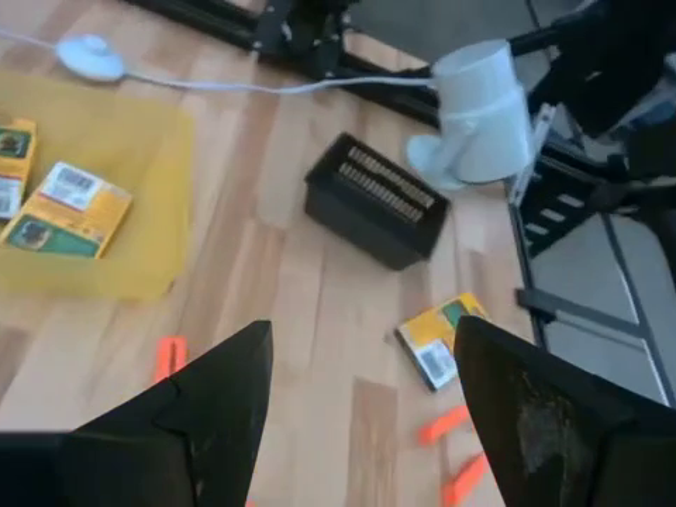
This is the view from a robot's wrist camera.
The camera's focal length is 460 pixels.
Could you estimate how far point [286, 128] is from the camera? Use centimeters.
59.1 cm
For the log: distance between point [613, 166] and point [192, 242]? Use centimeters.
74.7 cm
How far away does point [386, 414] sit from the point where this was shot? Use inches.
16.4 in
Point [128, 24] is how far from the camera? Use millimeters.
587 mm
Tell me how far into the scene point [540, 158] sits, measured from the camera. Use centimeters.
77.2 cm
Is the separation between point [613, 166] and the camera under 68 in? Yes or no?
yes
